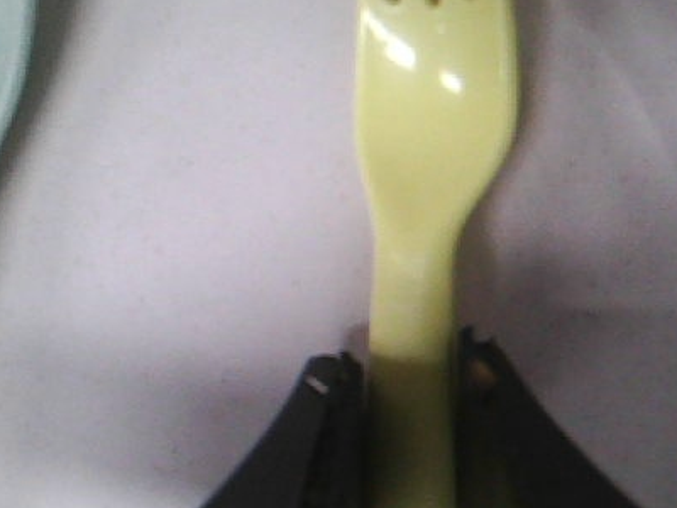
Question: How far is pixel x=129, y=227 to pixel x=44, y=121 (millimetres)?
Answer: The Euclidean distance from pixel x=129, y=227 to pixel x=44, y=121 measures 22mm.

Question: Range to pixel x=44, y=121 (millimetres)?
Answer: The camera is separated from pixel x=44, y=121 by 136mm.

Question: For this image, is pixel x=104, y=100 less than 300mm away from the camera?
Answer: yes

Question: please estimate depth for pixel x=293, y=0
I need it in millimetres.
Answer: The distance from the camera to pixel x=293, y=0 is 127mm.

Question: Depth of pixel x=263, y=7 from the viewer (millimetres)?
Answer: The photo places pixel x=263, y=7 at a depth of 128mm.

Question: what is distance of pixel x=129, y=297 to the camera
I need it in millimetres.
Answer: Pixel x=129, y=297 has a depth from the camera of 137mm.

